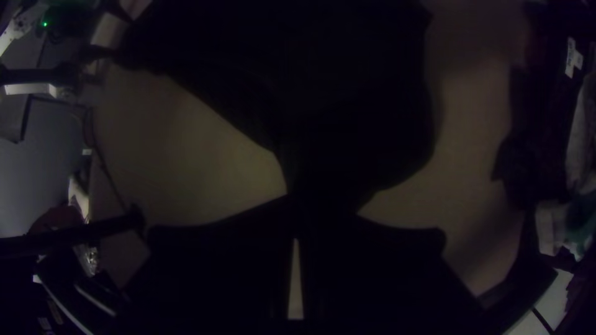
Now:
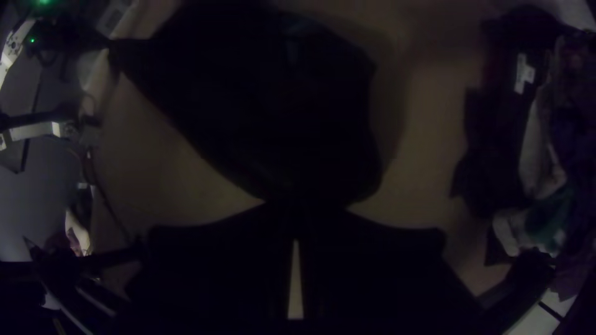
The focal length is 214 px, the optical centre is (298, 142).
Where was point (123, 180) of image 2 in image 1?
[121, 143]
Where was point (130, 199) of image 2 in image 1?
[128, 163]
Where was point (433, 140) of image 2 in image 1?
[479, 113]
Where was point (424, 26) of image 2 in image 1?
out of view
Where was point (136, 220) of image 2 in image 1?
[133, 187]
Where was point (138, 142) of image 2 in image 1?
[139, 100]
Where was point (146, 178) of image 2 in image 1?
[145, 139]
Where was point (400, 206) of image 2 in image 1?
[441, 184]
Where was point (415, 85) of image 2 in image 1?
[462, 51]
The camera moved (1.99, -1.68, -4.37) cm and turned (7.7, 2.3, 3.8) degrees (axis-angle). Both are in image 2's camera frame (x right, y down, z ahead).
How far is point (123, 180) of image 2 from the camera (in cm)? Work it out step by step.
Same point in image 1: (121, 143)
Lens distortion: too large to triangulate
Depth ≈ 31.8 cm
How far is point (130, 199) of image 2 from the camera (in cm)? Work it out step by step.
Same point in image 1: (128, 163)
Lens distortion: too large to triangulate
Depth ≈ 30.6 cm
